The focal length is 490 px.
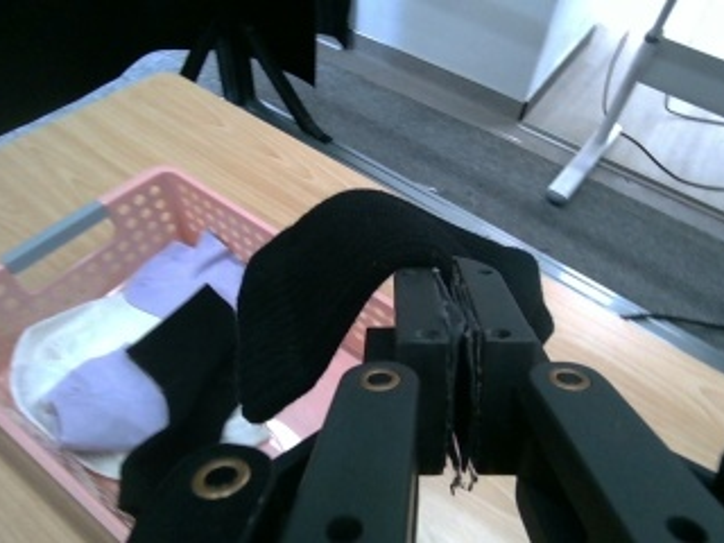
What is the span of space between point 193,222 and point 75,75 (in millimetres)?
907

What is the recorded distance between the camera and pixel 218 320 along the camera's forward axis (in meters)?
0.408

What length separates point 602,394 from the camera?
6.5 centimetres

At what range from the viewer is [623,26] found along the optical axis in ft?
6.824

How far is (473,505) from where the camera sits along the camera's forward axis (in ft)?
1.155

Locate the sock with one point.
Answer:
(340, 281)

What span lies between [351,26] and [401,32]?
0.707 feet

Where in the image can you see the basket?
(57,256)

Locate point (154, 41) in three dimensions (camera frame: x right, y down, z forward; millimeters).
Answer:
(-511, -571, 1256)

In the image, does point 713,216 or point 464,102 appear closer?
point 713,216

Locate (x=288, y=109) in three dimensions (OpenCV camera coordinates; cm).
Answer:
(-22.5, -50.3, 154.7)

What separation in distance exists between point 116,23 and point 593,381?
1.359 metres

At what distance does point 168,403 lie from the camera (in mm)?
379

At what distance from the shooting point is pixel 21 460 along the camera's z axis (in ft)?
1.198

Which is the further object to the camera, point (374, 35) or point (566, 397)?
point (374, 35)

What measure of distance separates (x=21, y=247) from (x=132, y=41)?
1025 mm

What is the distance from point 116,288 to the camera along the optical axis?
45.5 centimetres

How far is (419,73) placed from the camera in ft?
5.920

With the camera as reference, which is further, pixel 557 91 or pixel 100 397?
pixel 557 91
